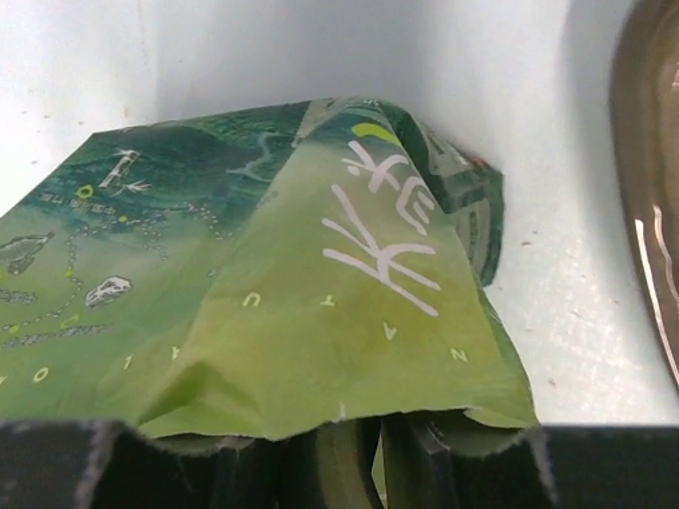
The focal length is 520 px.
point (380, 22) rearward offset from point (246, 186)	9.5 cm
depth to point (473, 103)	26.9 cm
point (276, 361) depth from viewpoint	8.2 cm
point (167, 186) observed depth	18.8 cm
